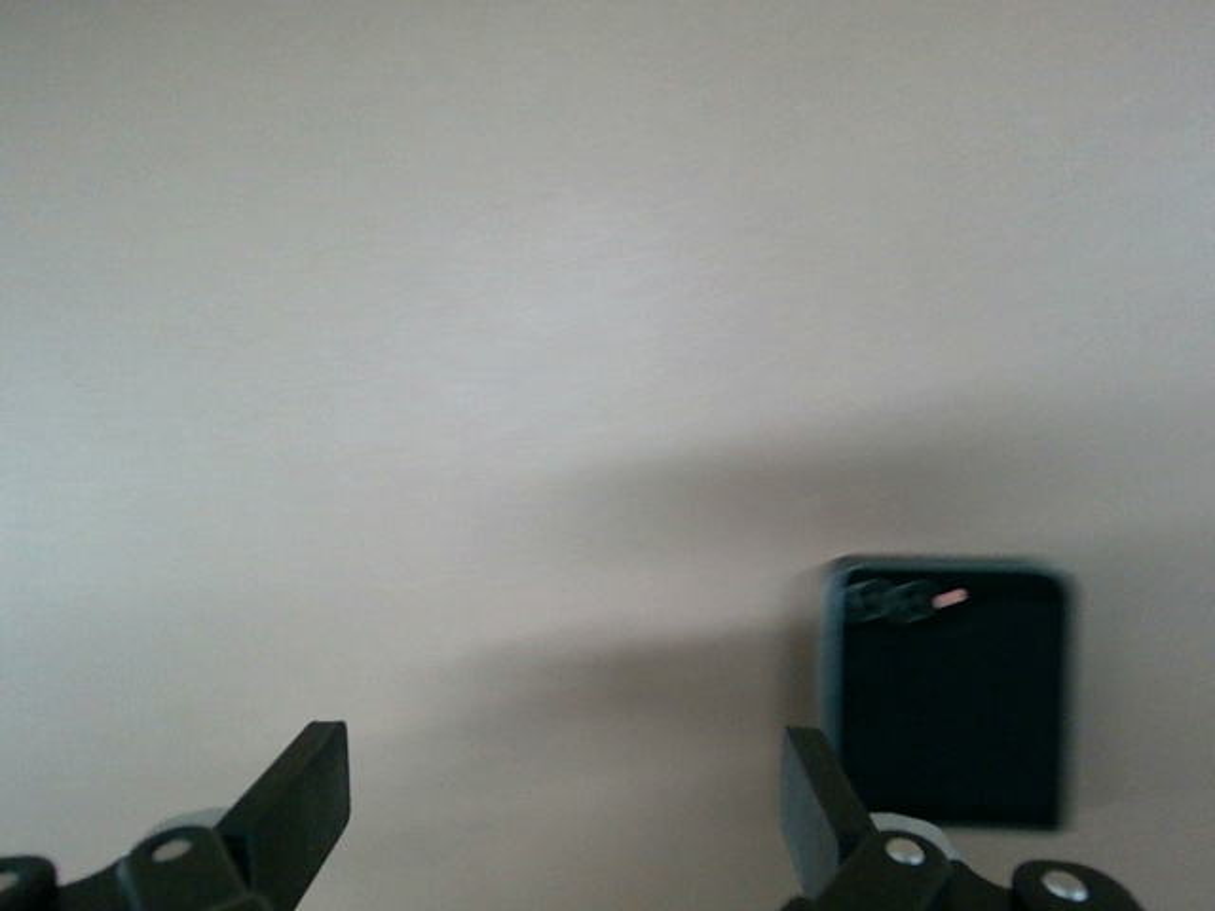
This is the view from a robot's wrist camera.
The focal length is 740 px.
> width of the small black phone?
2.7 inches
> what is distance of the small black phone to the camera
8.3 inches
